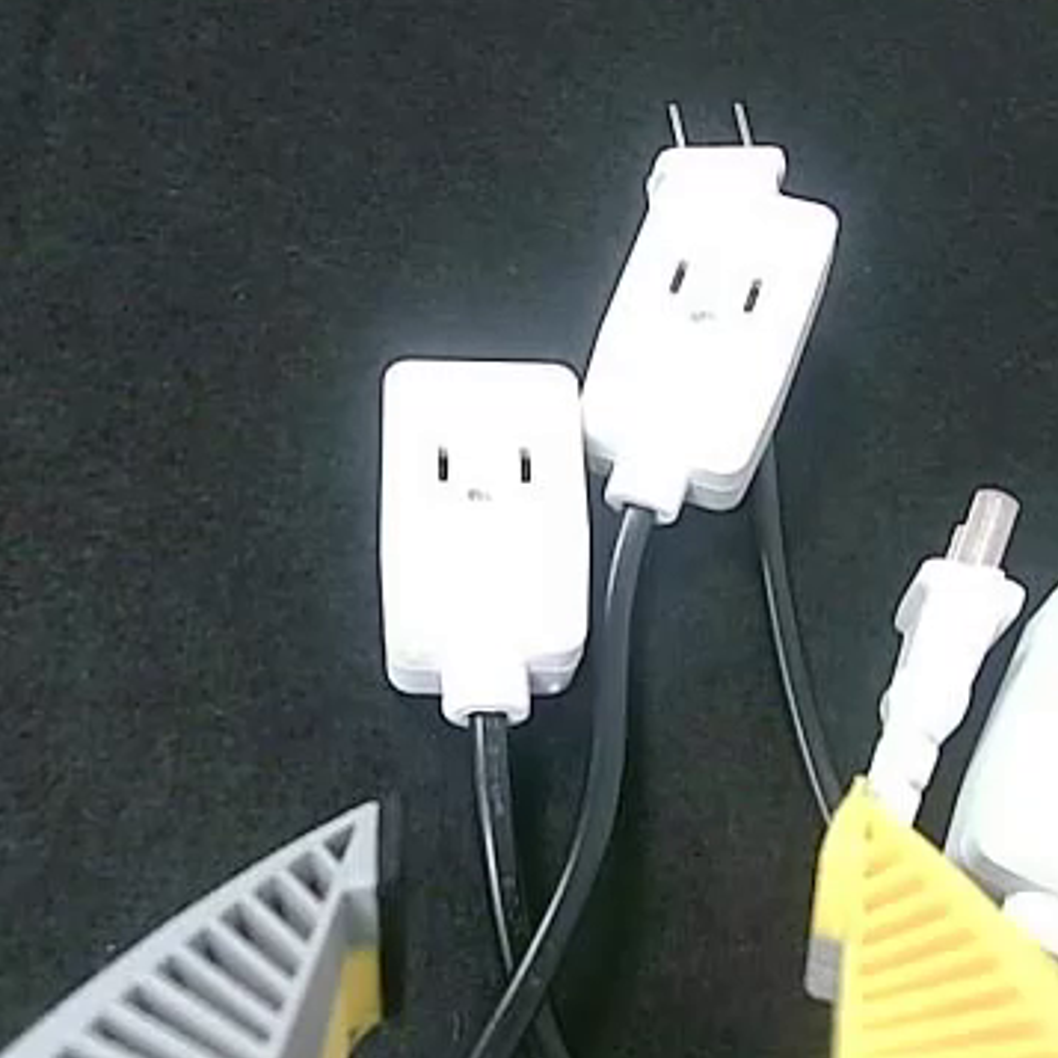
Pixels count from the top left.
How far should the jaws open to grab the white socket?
Maybe 0.030 meters.
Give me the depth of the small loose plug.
About 0.190 meters from the camera.
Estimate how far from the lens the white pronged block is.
The depth is 0.206 meters.
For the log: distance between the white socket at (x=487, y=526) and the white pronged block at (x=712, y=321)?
They're about 0.050 meters apart.
